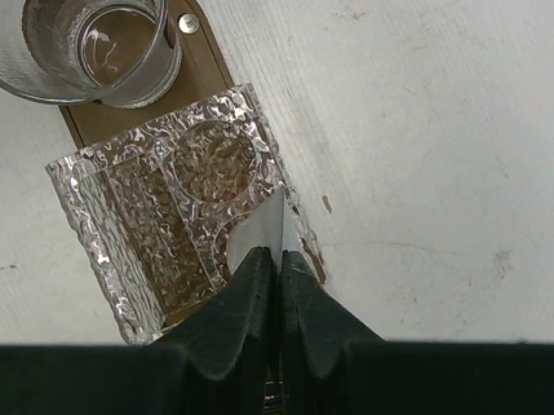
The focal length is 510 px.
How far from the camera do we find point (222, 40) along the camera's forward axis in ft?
1.069

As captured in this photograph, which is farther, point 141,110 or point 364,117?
point 364,117

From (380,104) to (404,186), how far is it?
5.8 centimetres

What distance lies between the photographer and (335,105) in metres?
0.333

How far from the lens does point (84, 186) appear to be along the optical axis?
224 mm

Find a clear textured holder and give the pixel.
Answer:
(151,217)

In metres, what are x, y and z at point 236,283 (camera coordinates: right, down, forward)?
(-0.009, 0.017, 0.113)

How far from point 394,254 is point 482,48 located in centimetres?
15.0

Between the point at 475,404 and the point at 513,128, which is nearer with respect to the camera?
the point at 475,404

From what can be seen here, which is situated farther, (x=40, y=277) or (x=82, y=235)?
(x=40, y=277)

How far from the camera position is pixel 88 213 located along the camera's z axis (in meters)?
0.226

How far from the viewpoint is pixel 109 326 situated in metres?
0.338

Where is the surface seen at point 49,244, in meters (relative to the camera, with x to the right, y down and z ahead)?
(-0.148, 0.024, 0.331)

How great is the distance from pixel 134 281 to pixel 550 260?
0.282m

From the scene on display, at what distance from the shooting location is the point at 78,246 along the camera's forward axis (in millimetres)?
332

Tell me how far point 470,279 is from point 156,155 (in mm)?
236

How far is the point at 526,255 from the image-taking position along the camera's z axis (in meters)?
0.350

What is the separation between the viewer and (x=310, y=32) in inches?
12.93
